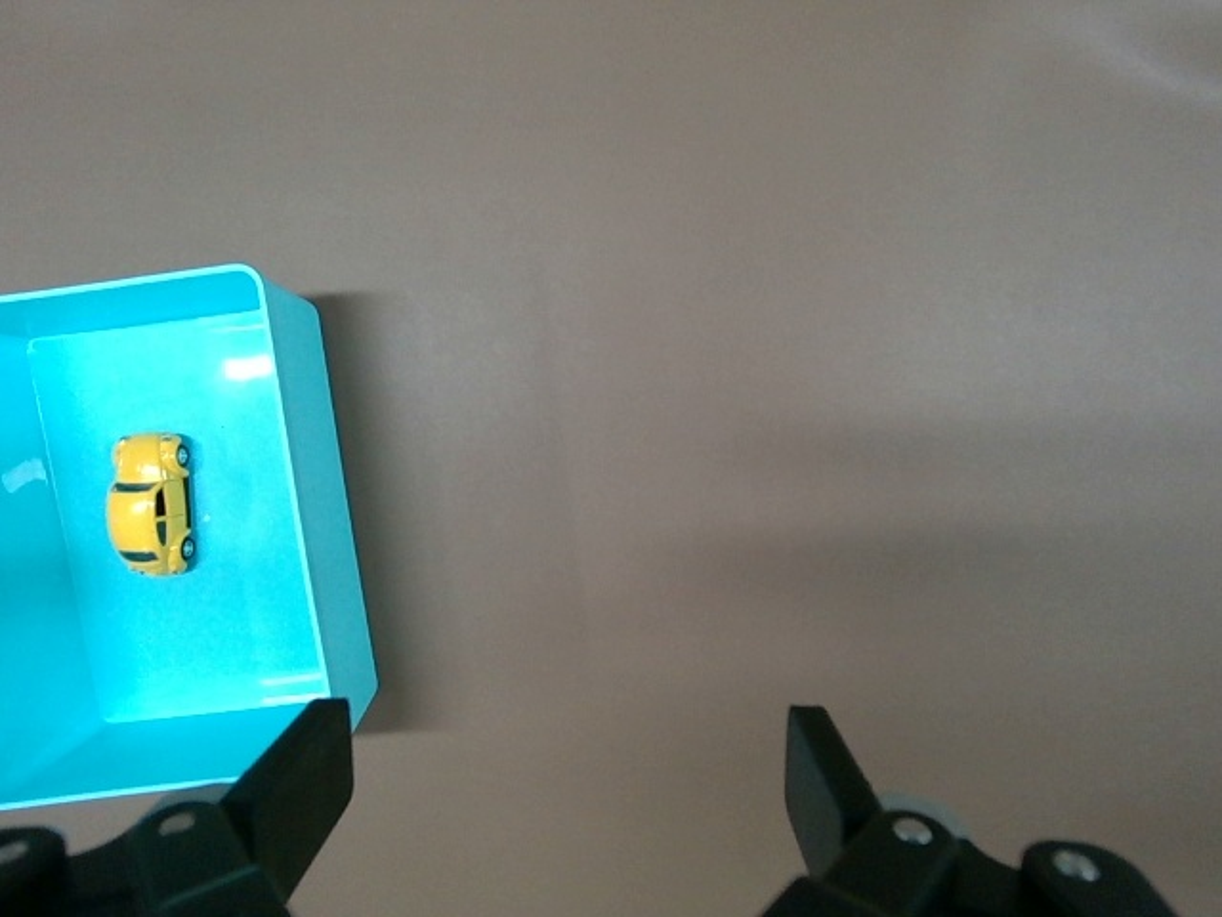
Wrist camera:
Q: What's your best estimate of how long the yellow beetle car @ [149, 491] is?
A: 0.100 meters
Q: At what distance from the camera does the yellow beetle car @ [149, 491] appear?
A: 0.517 meters
